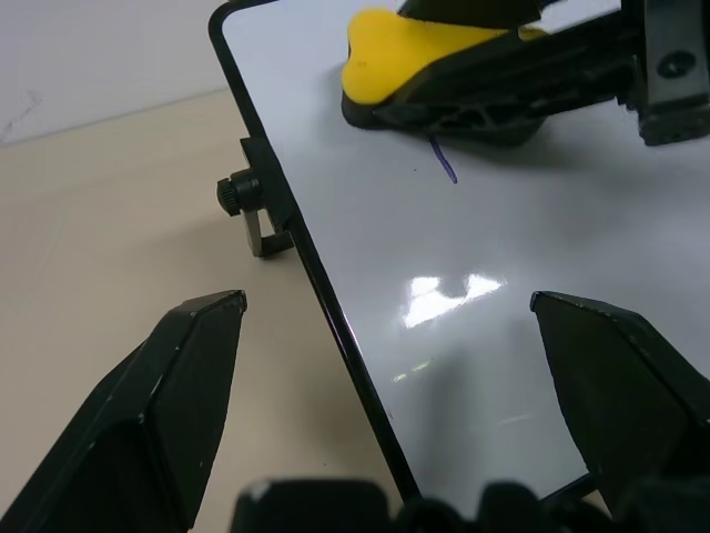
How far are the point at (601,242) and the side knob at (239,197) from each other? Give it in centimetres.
11.7
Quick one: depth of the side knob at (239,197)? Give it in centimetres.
13.3
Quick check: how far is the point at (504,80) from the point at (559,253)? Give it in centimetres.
5.7
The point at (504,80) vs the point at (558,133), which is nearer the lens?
point at (504,80)
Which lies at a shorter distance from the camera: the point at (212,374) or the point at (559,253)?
point at (212,374)
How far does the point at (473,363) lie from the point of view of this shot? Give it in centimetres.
12.7
